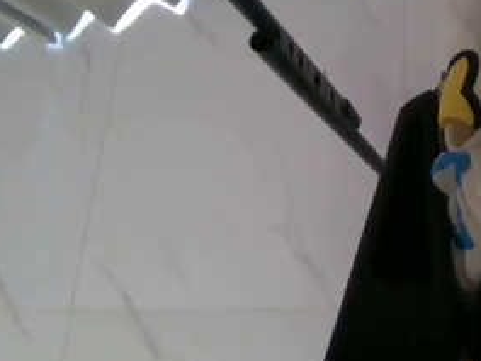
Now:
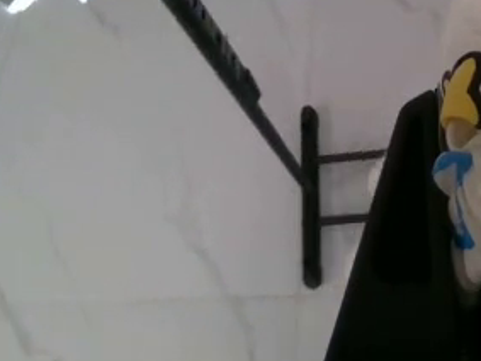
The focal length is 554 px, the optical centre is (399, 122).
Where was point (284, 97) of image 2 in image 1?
[381, 103]
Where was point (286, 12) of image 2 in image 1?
[376, 9]
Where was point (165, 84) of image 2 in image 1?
[262, 92]
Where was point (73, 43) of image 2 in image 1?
[174, 55]
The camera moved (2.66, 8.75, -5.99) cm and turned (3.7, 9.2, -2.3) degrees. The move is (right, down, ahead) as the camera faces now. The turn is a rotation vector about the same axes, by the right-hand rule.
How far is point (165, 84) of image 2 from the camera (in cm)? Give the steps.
In image 1: (262, 92)
Lens distortion: small
Without the rotation = (262, 92) rotated by (-3.7, -9.2, 2.3) degrees = (164, 120)
Disparity in y = 120 - 84 = 36 px
Pixels from centre = 120 - 122 = -2 px
Depth = (focal length × move down - pixels from centre × move ahead) / disparity = (554 × 8.75 - (-2) × (-5.99)) / 36 = (4847.5 - 11.98) / 36 = 4835.52 / 36 = 134.3 cm
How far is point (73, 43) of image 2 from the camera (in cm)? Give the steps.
In image 1: (174, 55)
Lens distortion: small
Without the rotation = (174, 55) rotated by (-3.7, -9.2, 2.3) degrees = (67, 76)
Disparity in y = 76 - 43 = 33 px
Pixels from centre = 76 - 122 = -46 px
Depth = (focal length × move down - pixels from centre × move ahead) / disparity = (554 × 8.75 - (-46) × (-5.99)) / 33 = (4847.5 - 275.54) / 33 = 4571.96 / 33 = 138.5 cm
